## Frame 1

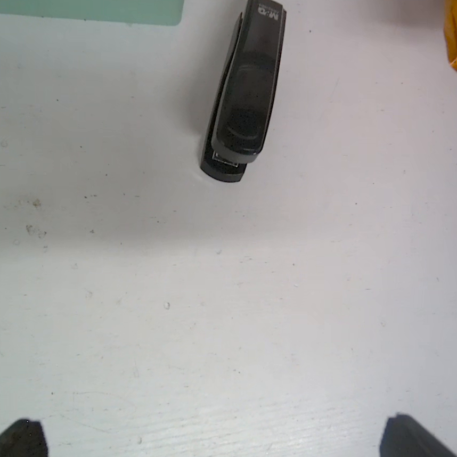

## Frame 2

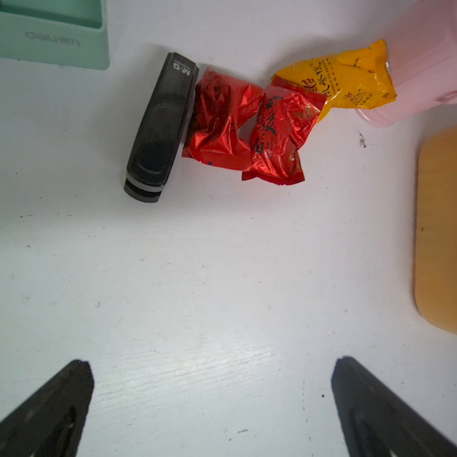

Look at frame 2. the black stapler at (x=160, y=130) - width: 2.9 centimetres
